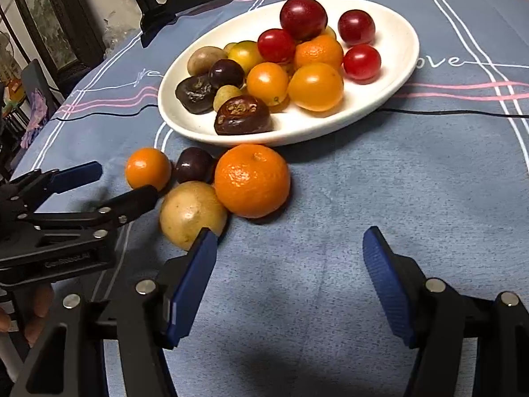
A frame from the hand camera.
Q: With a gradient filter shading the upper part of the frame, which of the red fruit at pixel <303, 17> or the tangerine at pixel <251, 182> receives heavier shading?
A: the red fruit
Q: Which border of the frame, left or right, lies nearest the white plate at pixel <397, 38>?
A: right
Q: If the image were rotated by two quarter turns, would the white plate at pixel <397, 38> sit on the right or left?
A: left
